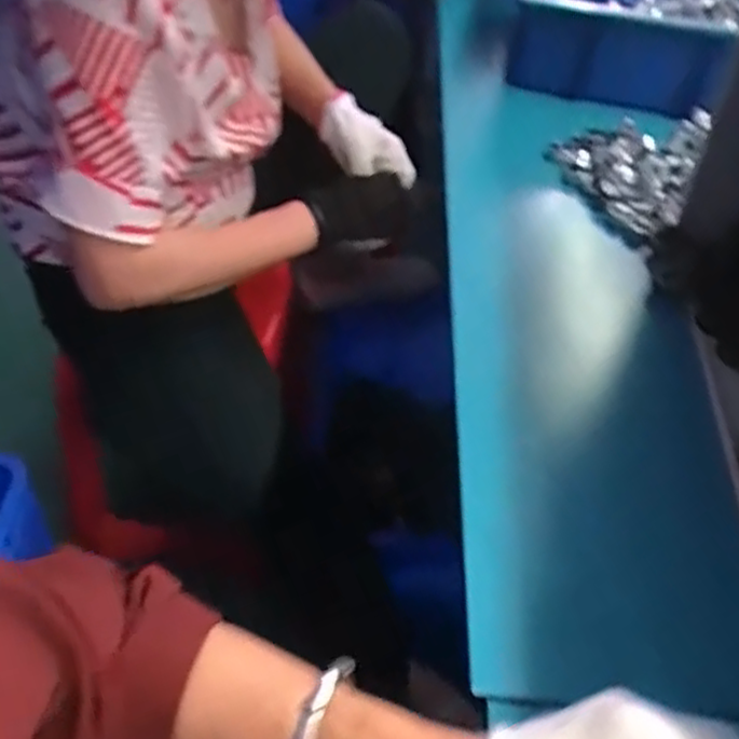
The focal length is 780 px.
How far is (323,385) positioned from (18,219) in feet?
2.019

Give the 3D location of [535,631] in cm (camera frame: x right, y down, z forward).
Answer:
(10.4, 16.4, 49.2)

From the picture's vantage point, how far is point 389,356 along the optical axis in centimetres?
127.6

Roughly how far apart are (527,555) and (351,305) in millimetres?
716

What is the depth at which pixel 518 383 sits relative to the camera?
680 mm

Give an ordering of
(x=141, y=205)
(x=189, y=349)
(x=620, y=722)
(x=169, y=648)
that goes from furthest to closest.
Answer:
(x=189, y=349) → (x=141, y=205) → (x=169, y=648) → (x=620, y=722)

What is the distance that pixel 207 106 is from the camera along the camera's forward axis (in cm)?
73.8

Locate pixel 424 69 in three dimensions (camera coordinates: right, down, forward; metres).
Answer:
(0.080, -0.439, 1.139)

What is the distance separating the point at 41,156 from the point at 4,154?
0.174 feet

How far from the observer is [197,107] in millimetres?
714

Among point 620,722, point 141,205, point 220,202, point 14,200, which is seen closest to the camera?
point 620,722

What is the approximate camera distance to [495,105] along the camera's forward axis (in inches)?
35.93

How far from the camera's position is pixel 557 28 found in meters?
0.867

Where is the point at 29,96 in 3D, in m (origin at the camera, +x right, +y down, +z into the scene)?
(-0.268, -0.216, 0.617)

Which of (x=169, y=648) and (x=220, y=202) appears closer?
(x=169, y=648)

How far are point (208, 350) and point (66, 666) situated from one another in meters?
0.634

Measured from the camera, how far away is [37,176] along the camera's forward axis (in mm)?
691

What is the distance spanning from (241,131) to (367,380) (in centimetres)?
56.2

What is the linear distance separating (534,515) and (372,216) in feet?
1.259

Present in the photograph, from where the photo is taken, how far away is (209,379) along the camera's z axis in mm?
1001

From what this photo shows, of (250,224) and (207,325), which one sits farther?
(207,325)

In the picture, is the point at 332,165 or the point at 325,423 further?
the point at 325,423

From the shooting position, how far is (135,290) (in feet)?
2.255
